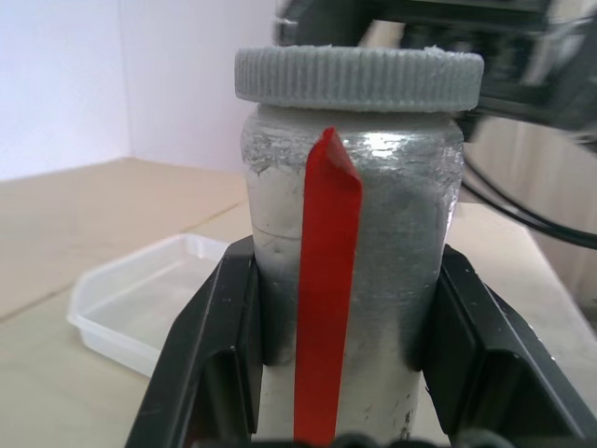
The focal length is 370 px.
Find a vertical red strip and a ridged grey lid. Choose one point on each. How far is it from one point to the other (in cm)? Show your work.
Vertical red strip: at (332, 182), depth ≈ 6.0 cm
Ridged grey lid: at (345, 78), depth ≈ 5.8 cm
Difference across the image ≈ 1.6 cm
Depth difference = 6.0 - 5.8 = 0.2 cm
Distance = √(difference across the image² + depth difference²) = √(1.6² + 0.2²) = 1.6 cm
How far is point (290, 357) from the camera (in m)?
0.077
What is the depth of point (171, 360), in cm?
6.0
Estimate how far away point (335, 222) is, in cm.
6.2
